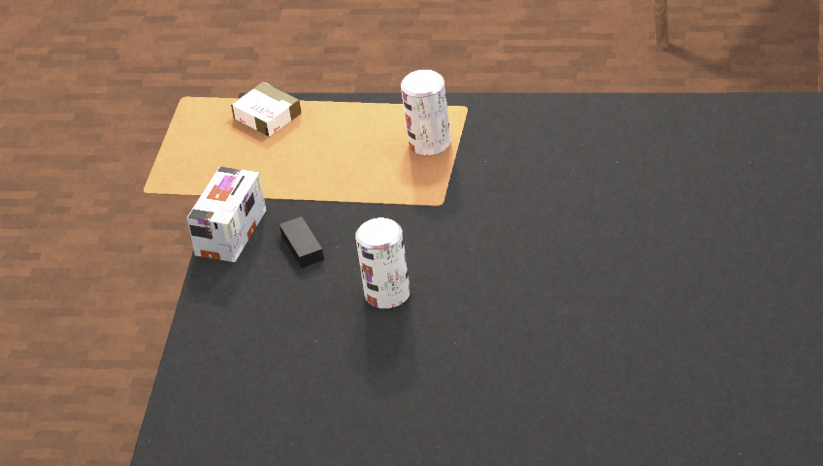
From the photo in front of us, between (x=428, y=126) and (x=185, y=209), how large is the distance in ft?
4.36

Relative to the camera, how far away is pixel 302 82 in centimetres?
510.7

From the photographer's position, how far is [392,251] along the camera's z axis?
3.31 m

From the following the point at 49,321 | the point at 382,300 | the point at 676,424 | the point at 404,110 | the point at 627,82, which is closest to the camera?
the point at 676,424

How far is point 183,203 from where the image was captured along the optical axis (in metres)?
4.84

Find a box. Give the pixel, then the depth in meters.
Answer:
(266, 109), 3.715 meters

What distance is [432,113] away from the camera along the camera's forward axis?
11.729ft

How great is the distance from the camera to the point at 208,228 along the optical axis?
11.364 feet

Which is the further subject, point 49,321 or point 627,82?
point 627,82

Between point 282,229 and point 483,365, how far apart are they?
1.361 feet

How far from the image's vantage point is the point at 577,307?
131.71 inches

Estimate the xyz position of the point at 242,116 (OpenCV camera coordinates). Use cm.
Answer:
(-26.7, -18.4, 373.0)

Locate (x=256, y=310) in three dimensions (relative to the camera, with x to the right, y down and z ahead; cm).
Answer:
(-22.3, 11.1, 340.9)

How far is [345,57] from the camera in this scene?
5158mm

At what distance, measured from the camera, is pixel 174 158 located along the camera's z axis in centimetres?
369.1

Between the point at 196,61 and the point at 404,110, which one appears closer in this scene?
the point at 404,110

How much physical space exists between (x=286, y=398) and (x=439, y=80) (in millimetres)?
592

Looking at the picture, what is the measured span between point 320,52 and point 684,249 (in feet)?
6.26
